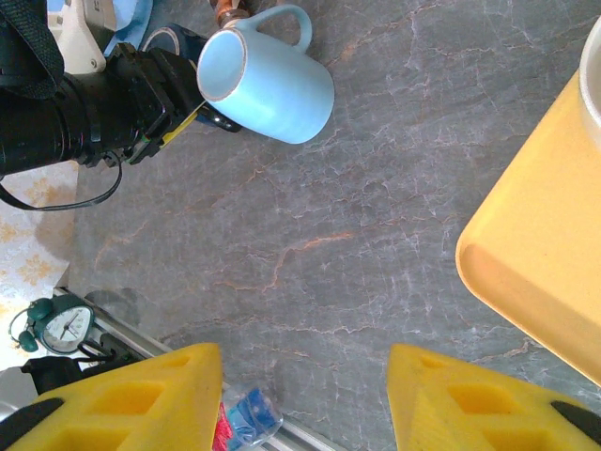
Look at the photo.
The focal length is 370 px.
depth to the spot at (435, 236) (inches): 11
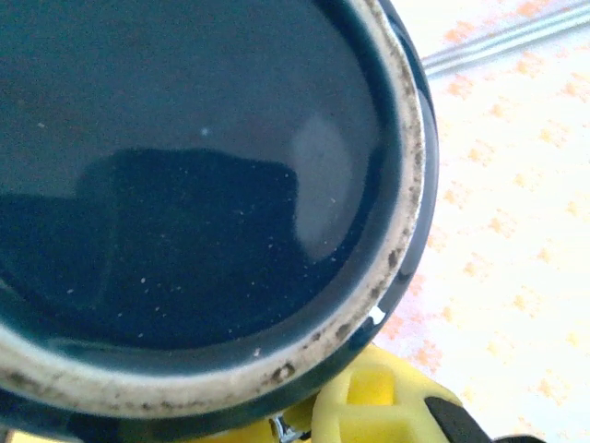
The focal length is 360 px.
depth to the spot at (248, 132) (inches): 3
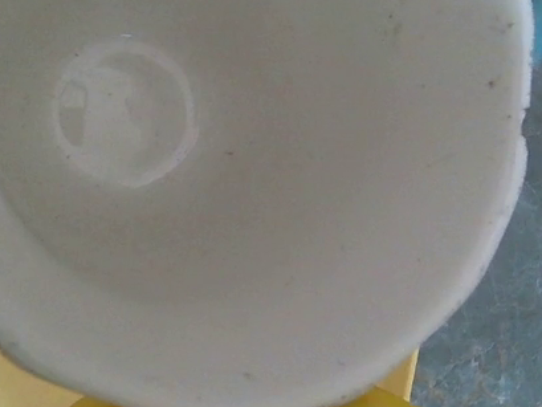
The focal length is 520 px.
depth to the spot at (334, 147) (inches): 4
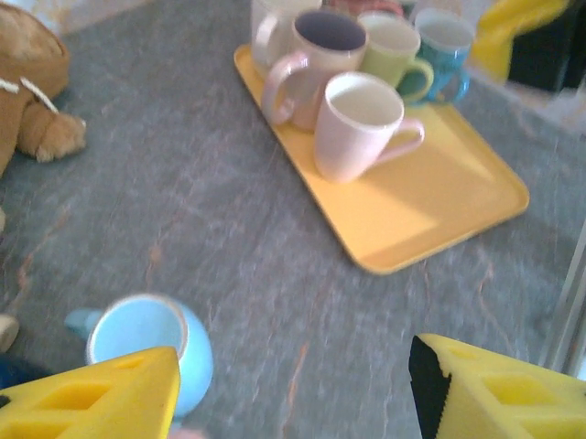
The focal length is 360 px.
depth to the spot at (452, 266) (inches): 16
